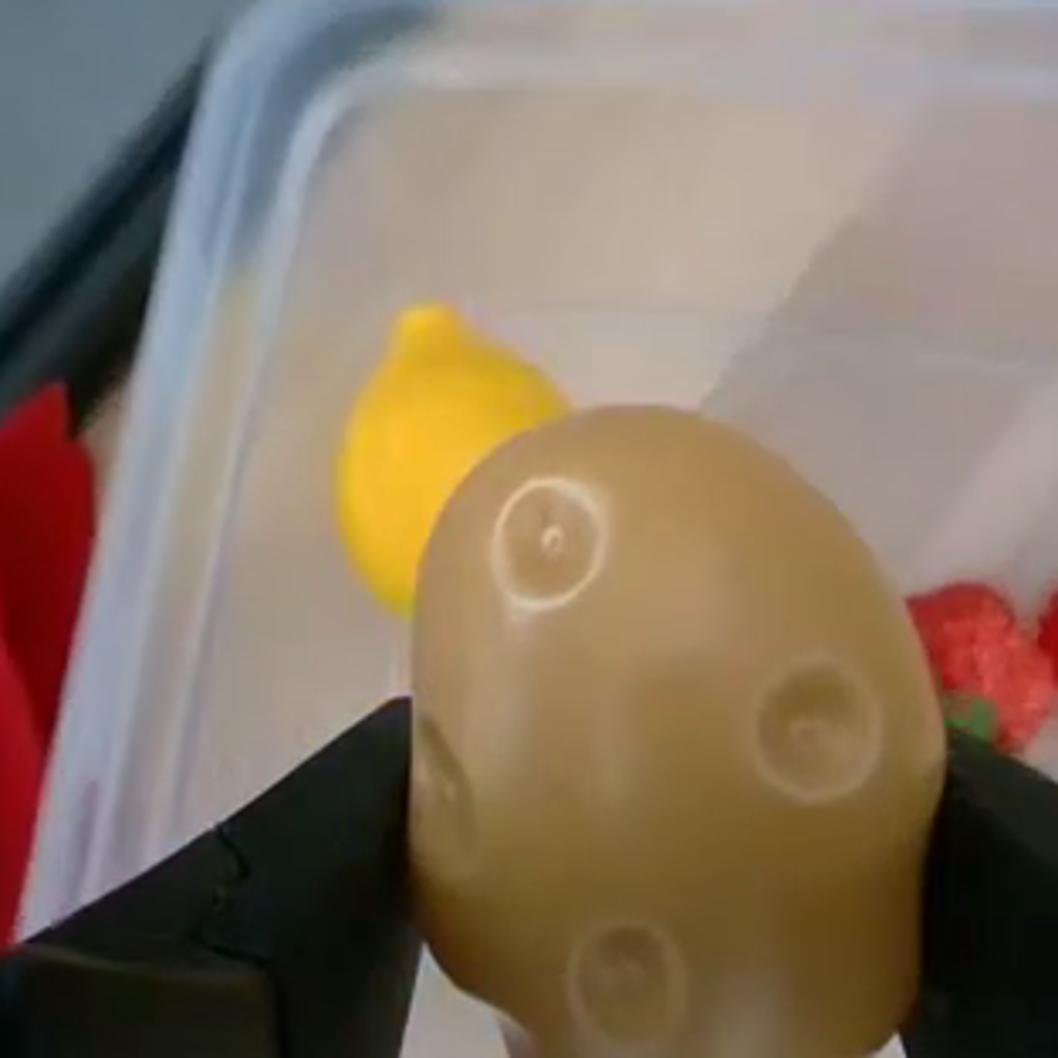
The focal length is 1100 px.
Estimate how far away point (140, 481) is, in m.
0.14
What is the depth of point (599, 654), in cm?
7.5
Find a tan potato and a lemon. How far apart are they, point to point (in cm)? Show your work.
Tan potato: at (677, 772), depth ≈ 7.4 cm
Lemon: at (437, 451), depth ≈ 16.1 cm
Offset in the image plane ≈ 3.9 cm
Depth offset = 16.1 - 7.4 = 8.7 cm
Distance = √(offset in the image plane² + depth offset²) = √(3.9² + 8.7²) = 9.5 cm
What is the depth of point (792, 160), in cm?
21.2
